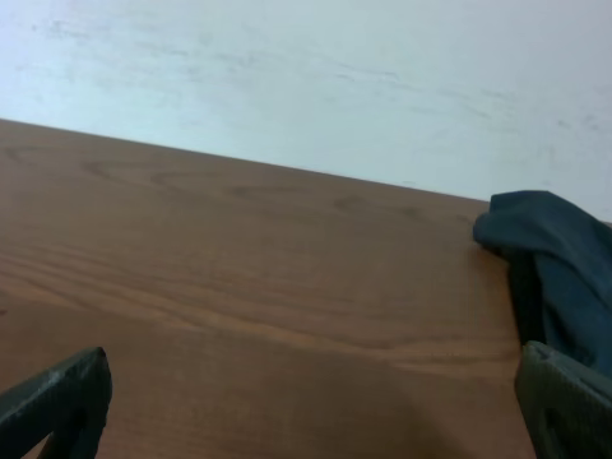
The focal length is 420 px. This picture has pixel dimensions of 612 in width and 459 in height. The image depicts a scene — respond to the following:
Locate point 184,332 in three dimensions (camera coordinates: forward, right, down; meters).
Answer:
(0.318, -0.093, 0.079)

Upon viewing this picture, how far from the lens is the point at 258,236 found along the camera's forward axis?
1.460 feet

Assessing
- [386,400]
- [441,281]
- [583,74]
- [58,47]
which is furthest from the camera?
[58,47]

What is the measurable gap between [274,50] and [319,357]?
0.39 m

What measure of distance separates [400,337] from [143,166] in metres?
0.40

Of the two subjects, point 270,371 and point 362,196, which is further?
point 362,196

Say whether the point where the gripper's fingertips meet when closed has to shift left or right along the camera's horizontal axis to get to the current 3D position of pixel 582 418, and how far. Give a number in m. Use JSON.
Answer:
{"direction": "right", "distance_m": 0.049}

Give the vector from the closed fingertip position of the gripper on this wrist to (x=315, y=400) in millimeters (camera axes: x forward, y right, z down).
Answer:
(186, 6, 82)

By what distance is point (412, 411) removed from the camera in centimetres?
28.3

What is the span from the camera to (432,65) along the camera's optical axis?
51.6cm

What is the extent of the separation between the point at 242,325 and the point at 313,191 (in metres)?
0.26

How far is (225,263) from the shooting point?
1.306ft

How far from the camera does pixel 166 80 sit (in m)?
0.57

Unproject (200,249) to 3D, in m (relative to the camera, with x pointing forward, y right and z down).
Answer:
(0.411, -0.104, 0.020)

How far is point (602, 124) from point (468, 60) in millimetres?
200

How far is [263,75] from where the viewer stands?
1.795 feet

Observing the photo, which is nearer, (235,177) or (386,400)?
(386,400)

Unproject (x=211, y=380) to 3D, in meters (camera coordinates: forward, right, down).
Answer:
(0.285, -0.065, 0.104)

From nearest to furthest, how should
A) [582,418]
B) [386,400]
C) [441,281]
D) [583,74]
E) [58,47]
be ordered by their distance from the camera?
[582,418], [386,400], [441,281], [583,74], [58,47]

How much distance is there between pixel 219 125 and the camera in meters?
0.59

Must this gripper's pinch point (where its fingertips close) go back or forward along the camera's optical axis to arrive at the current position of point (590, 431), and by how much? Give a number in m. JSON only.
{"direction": "back", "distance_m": 0.023}

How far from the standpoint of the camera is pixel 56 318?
1.029 feet

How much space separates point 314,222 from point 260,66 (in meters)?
0.22

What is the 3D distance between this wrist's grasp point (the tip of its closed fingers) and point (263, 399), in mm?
201

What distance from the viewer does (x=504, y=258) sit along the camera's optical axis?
1.533 ft

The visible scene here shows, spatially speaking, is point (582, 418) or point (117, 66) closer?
point (582, 418)

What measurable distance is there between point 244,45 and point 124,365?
415 millimetres
